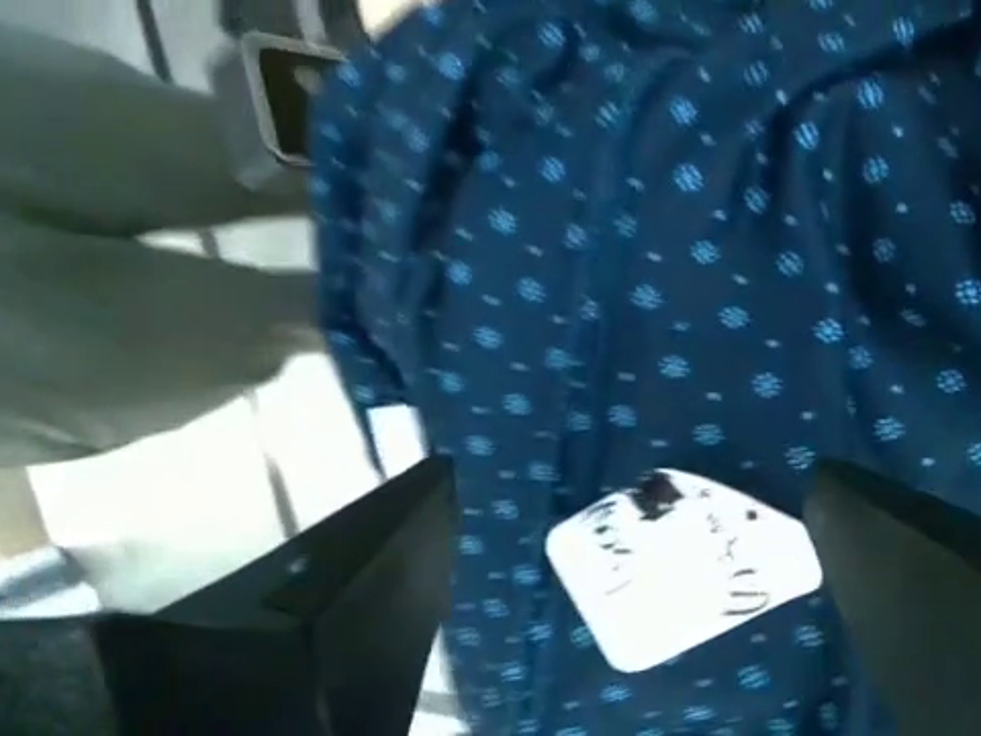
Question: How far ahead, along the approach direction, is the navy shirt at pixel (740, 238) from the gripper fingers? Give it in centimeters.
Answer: 3.6

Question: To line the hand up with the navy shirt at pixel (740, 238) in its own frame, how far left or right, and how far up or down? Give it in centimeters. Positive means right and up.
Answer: [+2.0, +3.4]

